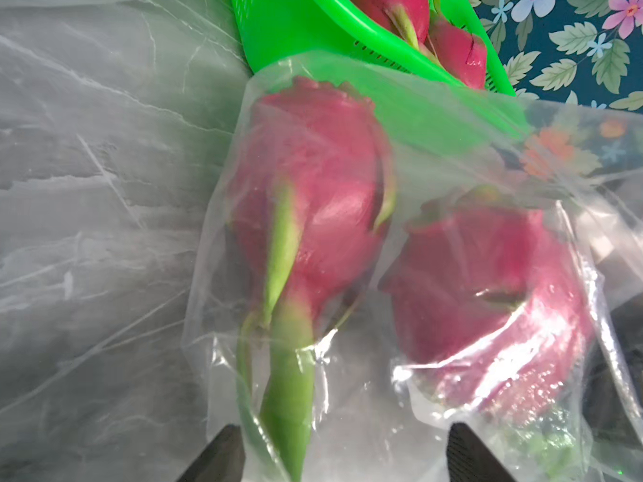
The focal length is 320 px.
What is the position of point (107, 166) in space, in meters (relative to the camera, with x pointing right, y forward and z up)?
(-0.104, 0.169, 0.034)

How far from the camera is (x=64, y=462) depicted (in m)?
0.117

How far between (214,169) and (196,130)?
2.6cm

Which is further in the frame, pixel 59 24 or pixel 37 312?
pixel 59 24

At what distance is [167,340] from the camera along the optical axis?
15.2 cm

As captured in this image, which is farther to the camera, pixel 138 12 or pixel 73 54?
pixel 138 12

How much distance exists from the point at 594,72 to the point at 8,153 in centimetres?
75.8

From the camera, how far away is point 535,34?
580 millimetres

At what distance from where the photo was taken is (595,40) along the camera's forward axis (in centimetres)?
52.1

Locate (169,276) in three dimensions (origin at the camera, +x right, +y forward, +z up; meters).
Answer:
(-0.074, 0.164, -0.017)

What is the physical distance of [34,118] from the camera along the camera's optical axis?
0.526 feet

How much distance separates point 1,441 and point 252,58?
0.239 m

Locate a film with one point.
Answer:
(316, 189)

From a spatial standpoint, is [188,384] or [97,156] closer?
[188,384]

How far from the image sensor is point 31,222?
0.467 feet

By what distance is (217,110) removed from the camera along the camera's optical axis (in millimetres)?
227

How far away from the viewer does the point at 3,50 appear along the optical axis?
0.165 meters

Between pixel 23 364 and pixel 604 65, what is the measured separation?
784 mm
